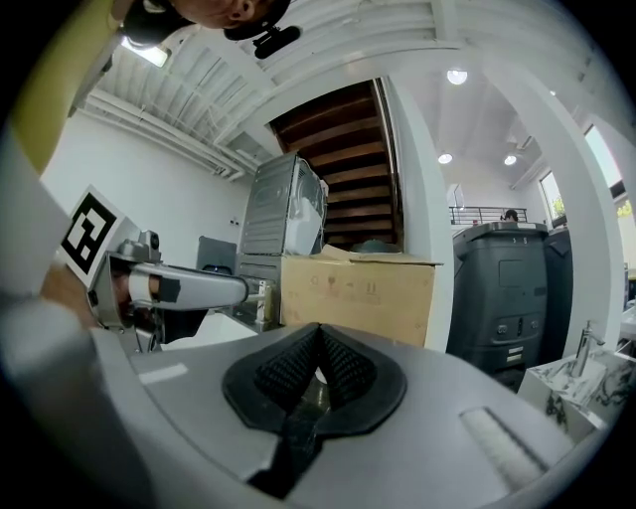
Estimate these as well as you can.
which one is more distant pixel (416, 249) or pixel (226, 216)
pixel (226, 216)
Who's farther from the camera here, pixel (301, 205) or pixel (368, 313)?
pixel (301, 205)
please estimate depth for pixel (214, 255)
Report lengths in cm. Just the number.
205
